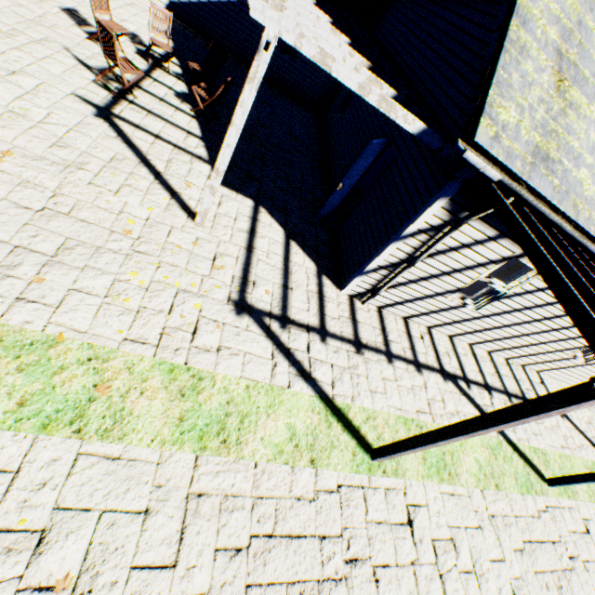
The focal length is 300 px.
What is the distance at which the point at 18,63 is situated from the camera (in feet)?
17.6

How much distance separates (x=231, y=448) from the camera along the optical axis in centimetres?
358

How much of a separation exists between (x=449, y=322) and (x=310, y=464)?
5.07 meters

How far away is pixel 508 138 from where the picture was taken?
395 centimetres

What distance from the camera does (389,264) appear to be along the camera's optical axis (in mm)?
5750

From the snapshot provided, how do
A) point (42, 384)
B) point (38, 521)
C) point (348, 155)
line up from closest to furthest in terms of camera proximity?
point (38, 521), point (42, 384), point (348, 155)

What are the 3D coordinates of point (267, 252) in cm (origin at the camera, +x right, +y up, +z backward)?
(-60, 90, -593)

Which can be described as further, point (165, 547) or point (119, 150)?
point (119, 150)

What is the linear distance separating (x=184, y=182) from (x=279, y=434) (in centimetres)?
491

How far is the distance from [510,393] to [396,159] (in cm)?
651

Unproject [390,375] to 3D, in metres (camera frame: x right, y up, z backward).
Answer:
(1.78, -1.49, -5.72)

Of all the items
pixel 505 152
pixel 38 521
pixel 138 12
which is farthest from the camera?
pixel 138 12

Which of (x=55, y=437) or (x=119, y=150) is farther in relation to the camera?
(x=119, y=150)

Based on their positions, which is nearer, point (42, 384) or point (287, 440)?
point (42, 384)

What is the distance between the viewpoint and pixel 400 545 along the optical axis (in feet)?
13.0

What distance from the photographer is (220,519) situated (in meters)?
3.13

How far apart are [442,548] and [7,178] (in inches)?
313

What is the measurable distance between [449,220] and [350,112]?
661 centimetres

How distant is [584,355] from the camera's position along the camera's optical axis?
31.6ft

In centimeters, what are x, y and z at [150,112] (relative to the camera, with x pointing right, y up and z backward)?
(-325, 407, -657)

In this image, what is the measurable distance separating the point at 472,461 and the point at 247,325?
490cm

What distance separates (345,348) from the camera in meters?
5.52

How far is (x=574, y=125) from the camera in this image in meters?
4.47
